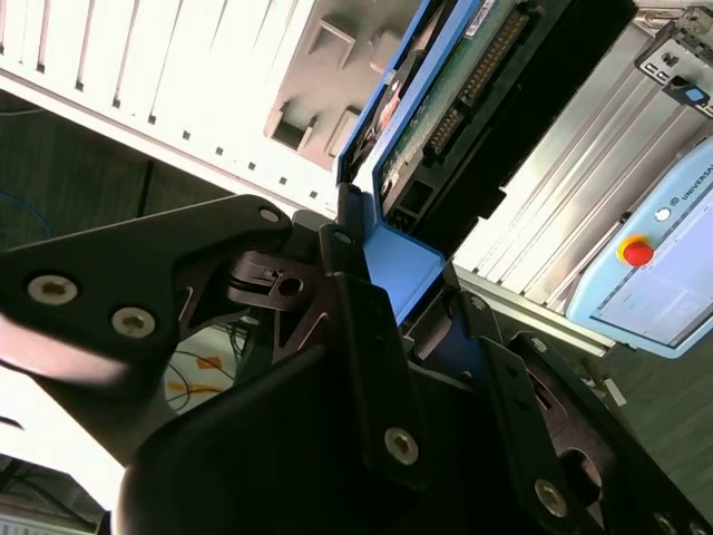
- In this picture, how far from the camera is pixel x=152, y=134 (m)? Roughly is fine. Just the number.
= 0.50
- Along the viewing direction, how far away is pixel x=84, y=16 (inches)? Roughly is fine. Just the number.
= 17
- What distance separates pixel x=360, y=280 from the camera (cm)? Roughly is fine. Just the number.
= 10
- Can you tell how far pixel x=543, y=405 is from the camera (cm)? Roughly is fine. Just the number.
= 11
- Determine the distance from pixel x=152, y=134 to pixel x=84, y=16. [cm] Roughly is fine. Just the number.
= 13
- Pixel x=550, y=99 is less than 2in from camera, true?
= no
